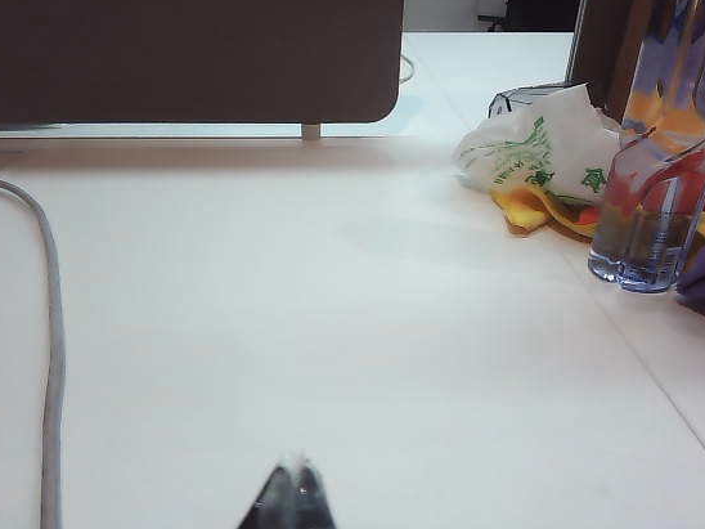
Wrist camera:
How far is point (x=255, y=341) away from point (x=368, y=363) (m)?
0.072 meters
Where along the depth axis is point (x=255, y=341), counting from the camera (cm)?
I'd say 36.0 centimeters.
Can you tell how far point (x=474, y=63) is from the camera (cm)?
95.5 centimeters.
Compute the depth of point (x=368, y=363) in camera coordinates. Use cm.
Its depth is about 34.5 centimeters.
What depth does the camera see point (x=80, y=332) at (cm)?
The depth is 36.7 centimeters.
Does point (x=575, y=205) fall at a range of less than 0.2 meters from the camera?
no
